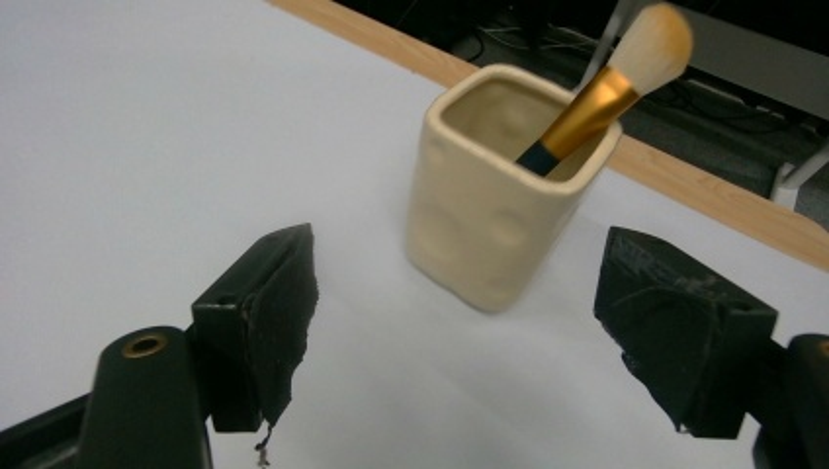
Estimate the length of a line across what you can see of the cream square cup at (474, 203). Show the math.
Real size ≈ 12.8 cm
Opposite edges: (429, 276), (550, 82)
Apparent size = sqrt((550 - 429)^2 + (276 - 82)^2) = 229 px
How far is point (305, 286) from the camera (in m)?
0.09
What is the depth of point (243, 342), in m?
0.07
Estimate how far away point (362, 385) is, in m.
0.22
